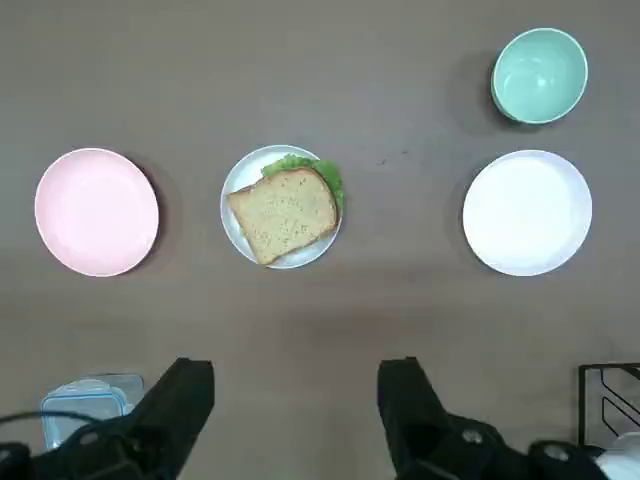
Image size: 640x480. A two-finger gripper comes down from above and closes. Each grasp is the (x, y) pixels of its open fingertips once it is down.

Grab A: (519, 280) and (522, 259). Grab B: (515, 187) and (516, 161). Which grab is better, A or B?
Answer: A

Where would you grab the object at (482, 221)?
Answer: [[529, 169], [534, 144]]

